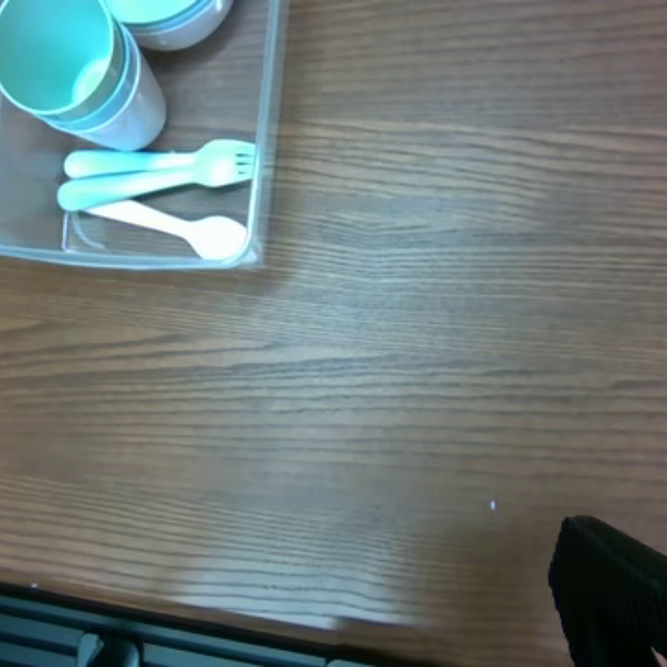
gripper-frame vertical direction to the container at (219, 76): up
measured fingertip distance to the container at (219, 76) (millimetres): 417
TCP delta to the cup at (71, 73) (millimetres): 123 left, 62 up and 347 forward
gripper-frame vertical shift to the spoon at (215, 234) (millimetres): 44 down
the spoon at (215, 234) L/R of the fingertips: left
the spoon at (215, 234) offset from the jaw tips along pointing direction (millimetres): 345
